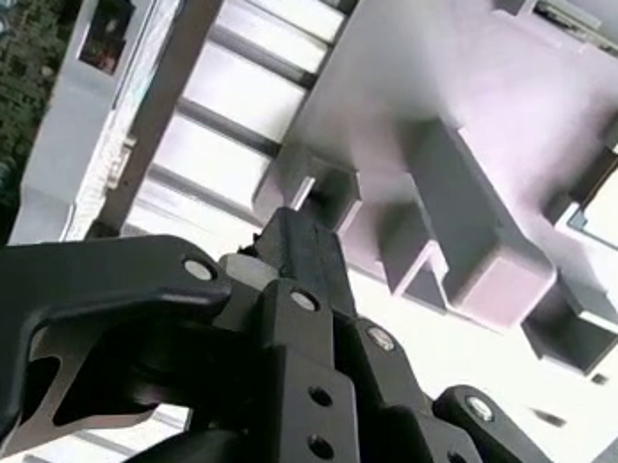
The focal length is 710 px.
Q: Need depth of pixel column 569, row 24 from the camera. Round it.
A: 33 centimetres or so.
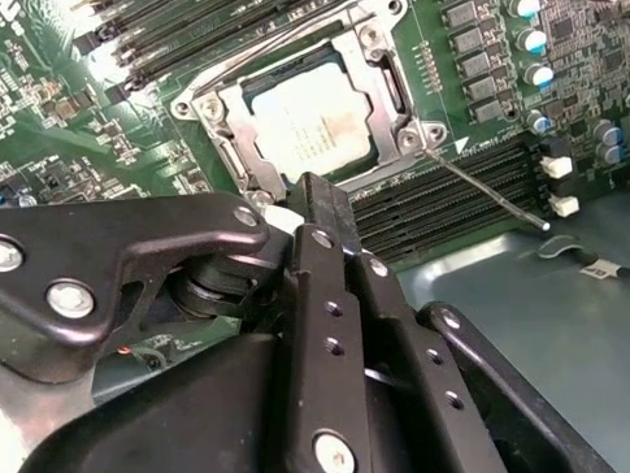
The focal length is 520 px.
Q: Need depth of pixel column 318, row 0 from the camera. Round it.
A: 20 centimetres or so.
